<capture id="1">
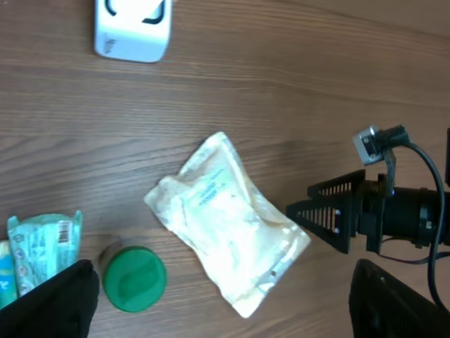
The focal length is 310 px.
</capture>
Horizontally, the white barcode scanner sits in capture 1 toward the left.
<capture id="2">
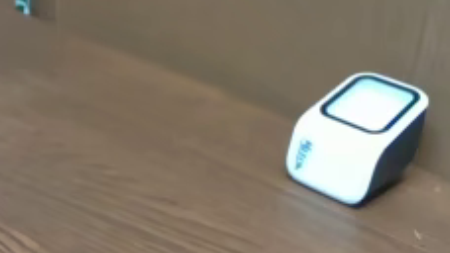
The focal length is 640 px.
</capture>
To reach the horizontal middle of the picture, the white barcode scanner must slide left.
